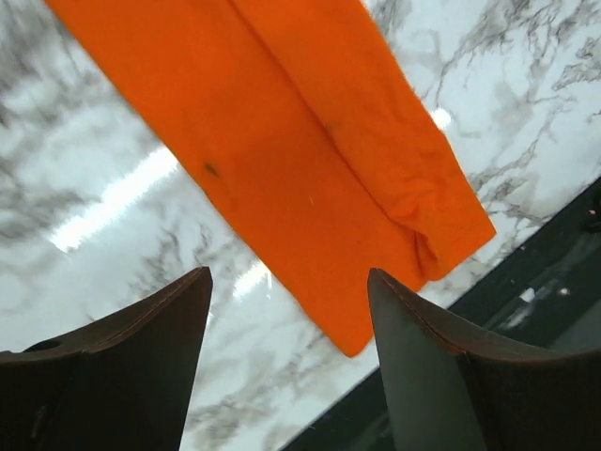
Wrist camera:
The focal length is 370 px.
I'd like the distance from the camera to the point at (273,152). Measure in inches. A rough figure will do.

12 in.

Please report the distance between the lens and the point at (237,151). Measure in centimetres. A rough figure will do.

Maybe 30 cm.

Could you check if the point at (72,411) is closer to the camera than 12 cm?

yes

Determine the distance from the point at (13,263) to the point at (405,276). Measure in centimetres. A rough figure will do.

The distance is about 33 cm.

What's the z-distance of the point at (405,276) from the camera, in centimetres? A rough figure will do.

35 cm, roughly.

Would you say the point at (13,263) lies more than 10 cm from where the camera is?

yes

